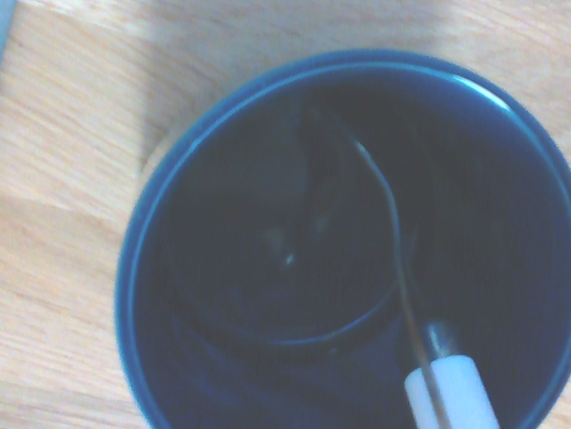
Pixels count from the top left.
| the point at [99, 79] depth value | 20.8 cm |
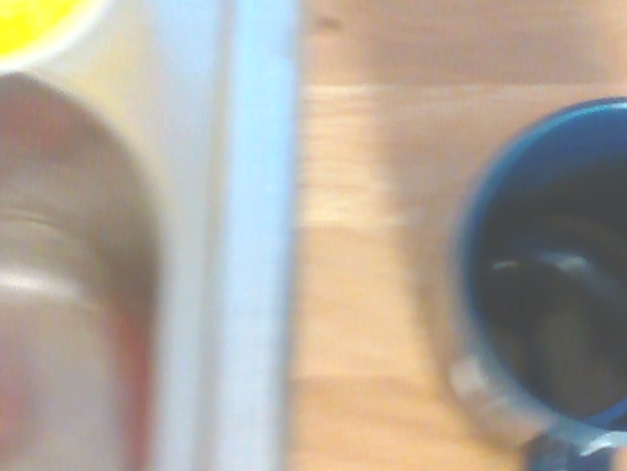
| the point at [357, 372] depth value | 34.1 cm |
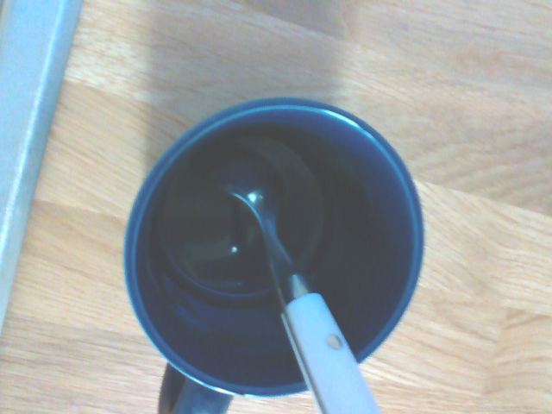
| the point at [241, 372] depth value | 15.6 cm |
